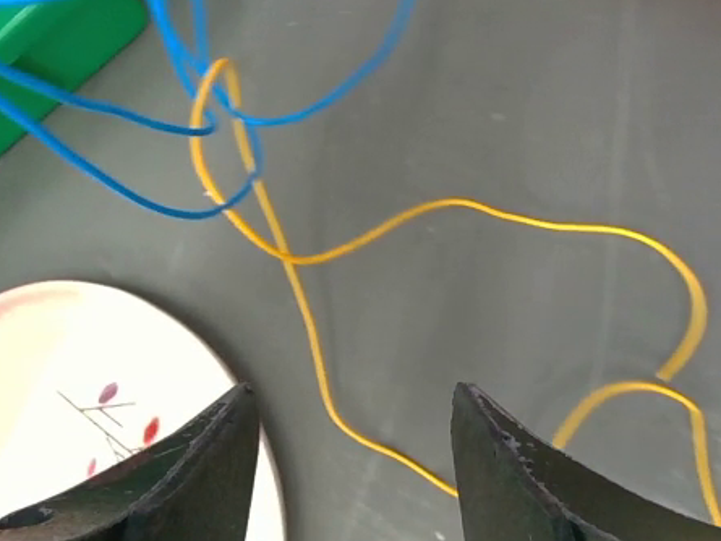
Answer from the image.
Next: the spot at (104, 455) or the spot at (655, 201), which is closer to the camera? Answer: Closer: the spot at (655, 201)
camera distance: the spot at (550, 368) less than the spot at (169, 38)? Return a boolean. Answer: true
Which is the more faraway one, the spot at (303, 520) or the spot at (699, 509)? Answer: My answer is the spot at (303, 520).
